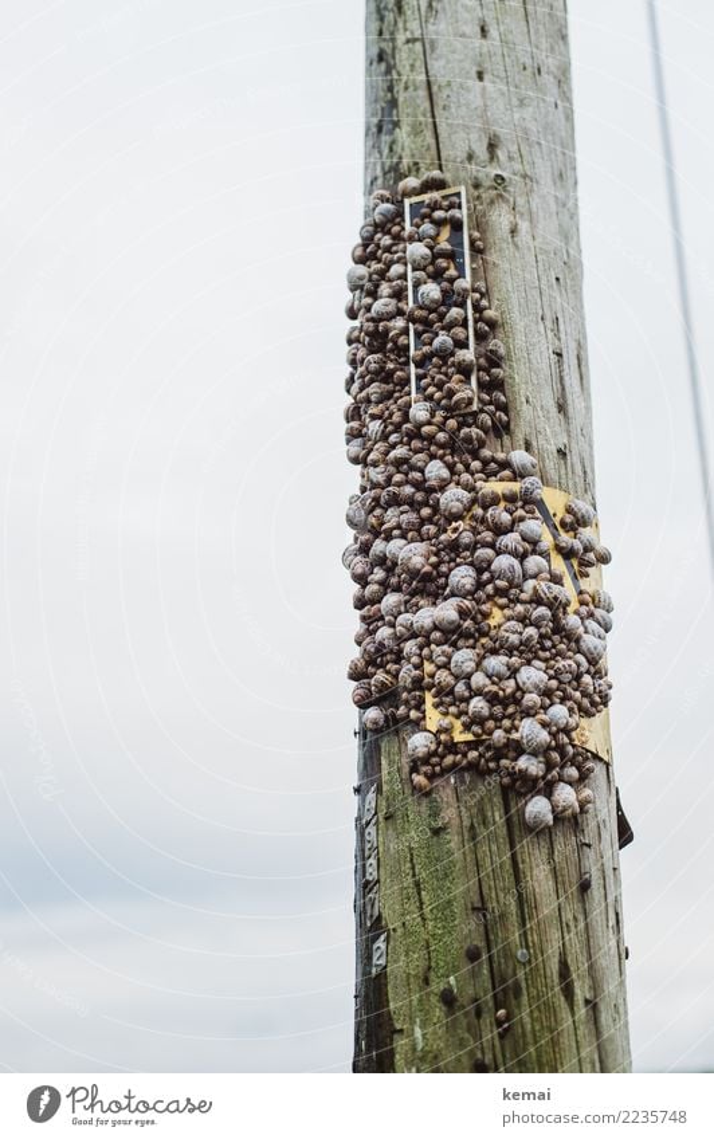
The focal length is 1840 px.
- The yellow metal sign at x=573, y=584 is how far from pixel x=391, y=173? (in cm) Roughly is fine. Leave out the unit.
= 45
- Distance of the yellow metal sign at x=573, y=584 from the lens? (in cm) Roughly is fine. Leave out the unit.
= 173
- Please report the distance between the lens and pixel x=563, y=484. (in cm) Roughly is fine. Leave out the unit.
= 174
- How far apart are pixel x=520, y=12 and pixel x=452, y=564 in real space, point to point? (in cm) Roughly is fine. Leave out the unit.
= 58
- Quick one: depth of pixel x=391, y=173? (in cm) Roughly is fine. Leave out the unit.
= 183
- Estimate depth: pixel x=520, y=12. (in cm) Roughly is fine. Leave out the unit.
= 185
